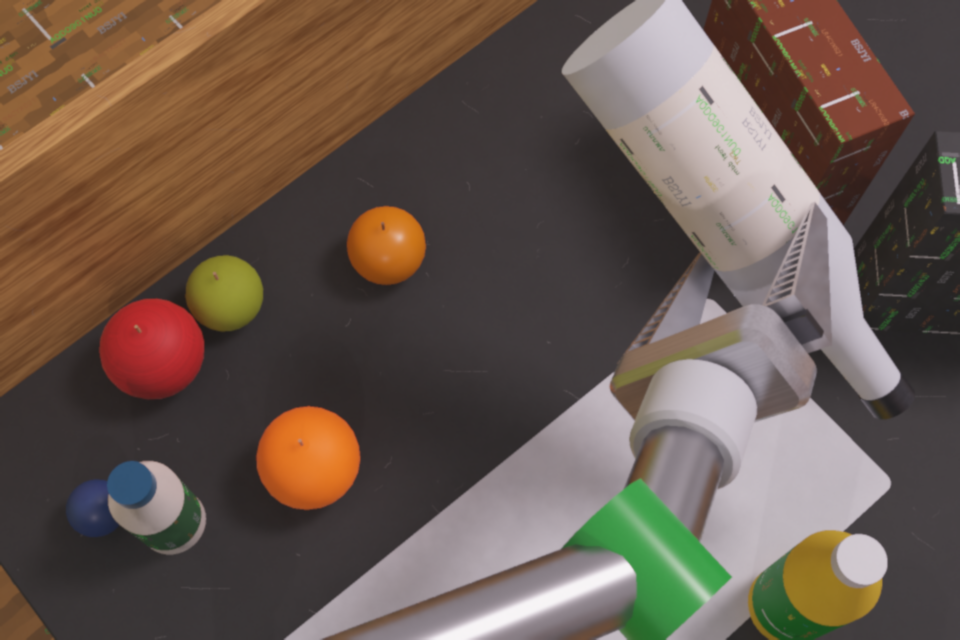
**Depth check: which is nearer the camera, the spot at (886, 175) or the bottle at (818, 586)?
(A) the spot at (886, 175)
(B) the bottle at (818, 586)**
(B) the bottle at (818, 586)

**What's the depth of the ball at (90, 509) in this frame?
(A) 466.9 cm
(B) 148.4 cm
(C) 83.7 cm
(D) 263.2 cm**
(C) 83.7 cm

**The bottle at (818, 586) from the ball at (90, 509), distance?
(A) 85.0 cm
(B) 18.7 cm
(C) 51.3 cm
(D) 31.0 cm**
(C) 51.3 cm

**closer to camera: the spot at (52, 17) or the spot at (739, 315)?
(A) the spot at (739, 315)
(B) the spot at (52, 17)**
(A) the spot at (739, 315)

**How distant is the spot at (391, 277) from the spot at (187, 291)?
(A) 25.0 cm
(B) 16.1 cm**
(B) 16.1 cm

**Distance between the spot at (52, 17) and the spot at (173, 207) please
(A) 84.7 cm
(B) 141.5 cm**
(B) 141.5 cm

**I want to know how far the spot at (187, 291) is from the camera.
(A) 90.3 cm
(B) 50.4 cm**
(A) 90.3 cm

